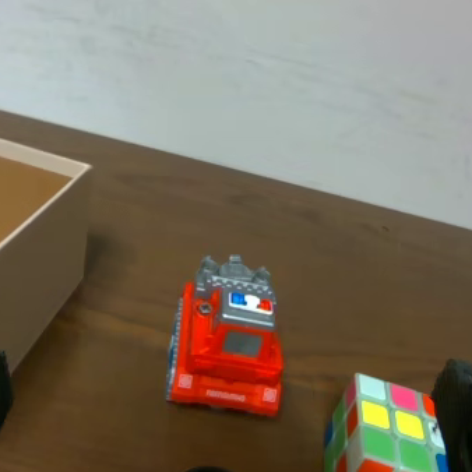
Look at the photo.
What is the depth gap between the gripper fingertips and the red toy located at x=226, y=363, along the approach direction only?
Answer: ~13.6 centimetres.
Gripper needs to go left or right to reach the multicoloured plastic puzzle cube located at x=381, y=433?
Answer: Right.
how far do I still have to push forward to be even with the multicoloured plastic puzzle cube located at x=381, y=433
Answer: ~9.1 centimetres.
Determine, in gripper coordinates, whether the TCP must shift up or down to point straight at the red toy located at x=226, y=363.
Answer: Down.
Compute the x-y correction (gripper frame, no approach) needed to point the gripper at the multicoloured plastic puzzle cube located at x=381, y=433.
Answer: Right 8.2 centimetres / down 11.9 centimetres.
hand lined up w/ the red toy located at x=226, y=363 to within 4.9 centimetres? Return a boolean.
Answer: False
